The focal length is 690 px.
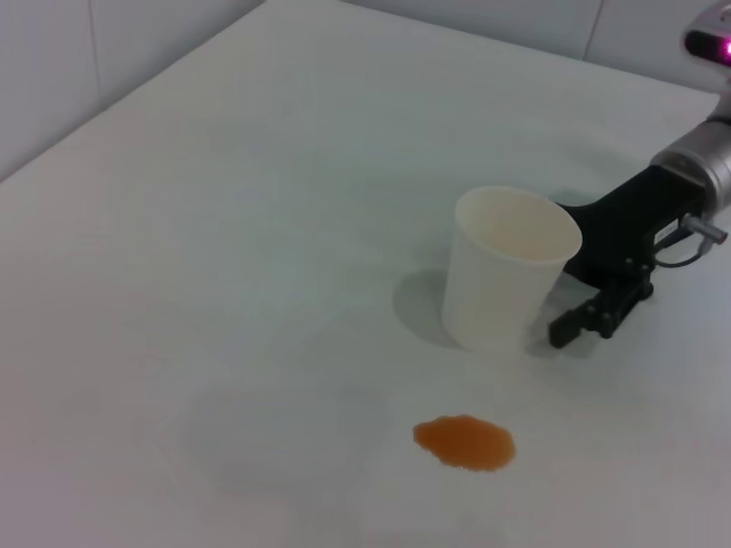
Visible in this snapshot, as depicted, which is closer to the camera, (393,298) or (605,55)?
(393,298)

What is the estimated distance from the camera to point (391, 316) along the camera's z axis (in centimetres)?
43.3

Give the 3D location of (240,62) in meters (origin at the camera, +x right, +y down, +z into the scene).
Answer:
(-0.113, -0.208, 0.675)

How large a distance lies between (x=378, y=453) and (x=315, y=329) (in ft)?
0.301

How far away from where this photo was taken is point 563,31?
782mm

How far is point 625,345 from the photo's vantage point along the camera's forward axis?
445mm

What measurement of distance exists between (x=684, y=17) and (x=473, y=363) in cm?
53.8

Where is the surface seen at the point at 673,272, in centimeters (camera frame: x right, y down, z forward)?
(23.0, -0.4, 51.3)

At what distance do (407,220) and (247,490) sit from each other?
25.1cm

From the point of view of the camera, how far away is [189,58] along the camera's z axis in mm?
663

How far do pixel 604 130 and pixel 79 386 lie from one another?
20.94 inches

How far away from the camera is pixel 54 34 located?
49.0cm

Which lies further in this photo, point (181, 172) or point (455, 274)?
point (181, 172)

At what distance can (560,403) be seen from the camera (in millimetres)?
399

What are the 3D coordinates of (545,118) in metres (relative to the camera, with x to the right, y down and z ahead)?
(0.182, -0.155, 0.679)

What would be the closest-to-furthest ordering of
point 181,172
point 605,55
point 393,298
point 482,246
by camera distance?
point 482,246
point 393,298
point 181,172
point 605,55

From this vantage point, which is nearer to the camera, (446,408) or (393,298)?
(446,408)

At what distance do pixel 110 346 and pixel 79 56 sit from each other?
0.848 feet

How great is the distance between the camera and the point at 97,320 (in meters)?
0.395

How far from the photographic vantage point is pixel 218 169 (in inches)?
20.82

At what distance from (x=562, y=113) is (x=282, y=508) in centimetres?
51.4

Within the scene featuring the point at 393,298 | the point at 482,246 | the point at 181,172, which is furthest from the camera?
the point at 181,172

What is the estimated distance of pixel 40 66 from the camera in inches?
19.18
